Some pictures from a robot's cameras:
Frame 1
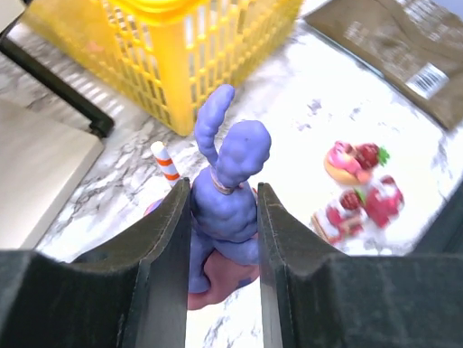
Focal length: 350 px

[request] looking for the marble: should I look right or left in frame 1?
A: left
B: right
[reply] B
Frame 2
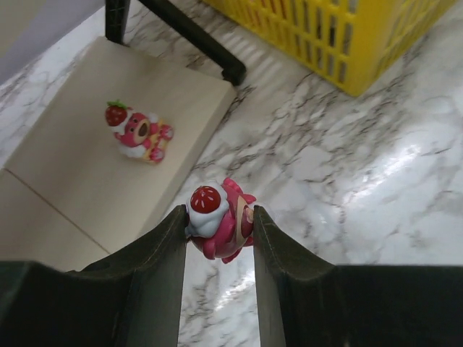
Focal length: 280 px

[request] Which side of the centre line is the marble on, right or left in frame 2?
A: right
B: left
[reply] A
